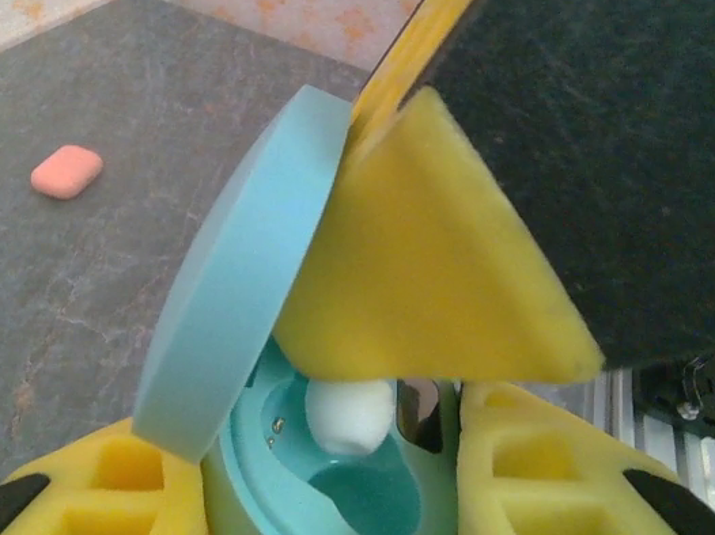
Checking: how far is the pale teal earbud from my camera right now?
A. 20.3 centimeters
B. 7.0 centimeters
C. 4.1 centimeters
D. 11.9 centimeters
B. 7.0 centimeters
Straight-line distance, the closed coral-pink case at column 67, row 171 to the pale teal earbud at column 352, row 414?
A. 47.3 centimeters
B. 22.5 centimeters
A. 47.3 centimeters
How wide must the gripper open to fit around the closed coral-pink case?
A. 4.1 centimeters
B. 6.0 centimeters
B. 6.0 centimeters
